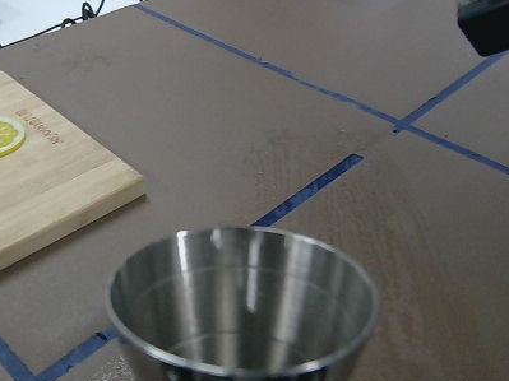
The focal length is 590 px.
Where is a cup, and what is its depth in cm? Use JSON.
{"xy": [244, 324], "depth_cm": 14.1}
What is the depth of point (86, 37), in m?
0.71
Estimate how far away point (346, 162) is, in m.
0.50
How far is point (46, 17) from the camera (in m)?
1.01
